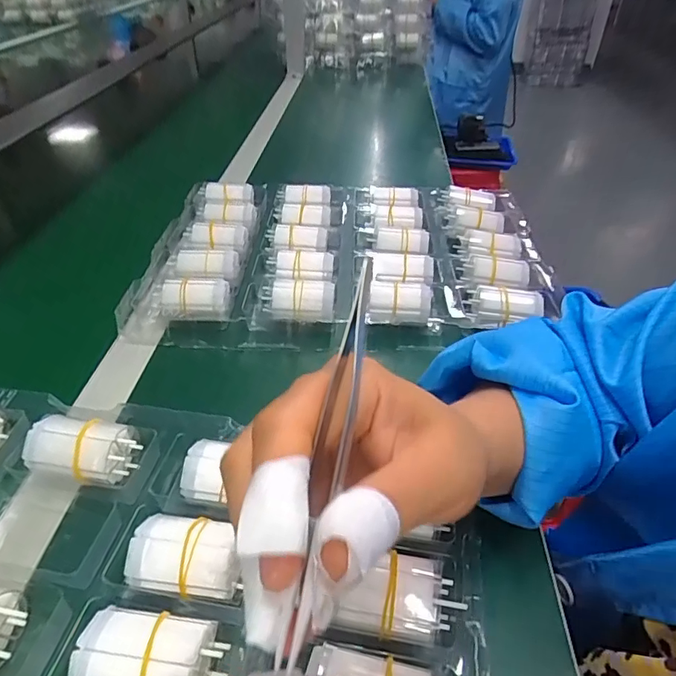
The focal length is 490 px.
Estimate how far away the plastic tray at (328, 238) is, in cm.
52.2
